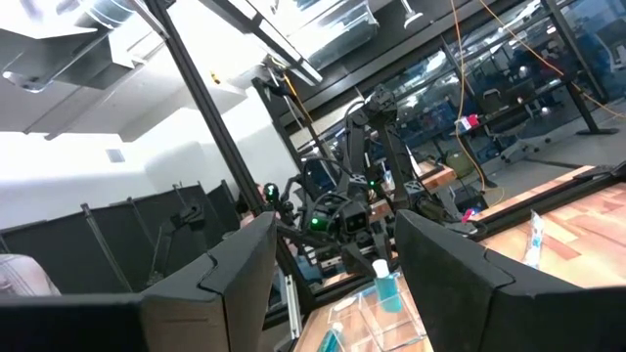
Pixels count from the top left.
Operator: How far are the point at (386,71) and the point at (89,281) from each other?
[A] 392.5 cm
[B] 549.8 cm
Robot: A
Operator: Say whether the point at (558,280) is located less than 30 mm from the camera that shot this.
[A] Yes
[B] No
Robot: B
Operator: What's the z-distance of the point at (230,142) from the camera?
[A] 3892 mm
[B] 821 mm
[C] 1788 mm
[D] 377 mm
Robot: B
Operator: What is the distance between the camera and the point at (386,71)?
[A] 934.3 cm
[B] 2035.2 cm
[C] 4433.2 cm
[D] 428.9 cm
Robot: D
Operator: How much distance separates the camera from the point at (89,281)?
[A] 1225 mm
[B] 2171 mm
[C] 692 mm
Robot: B
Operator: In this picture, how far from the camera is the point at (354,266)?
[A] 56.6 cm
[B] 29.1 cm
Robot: A
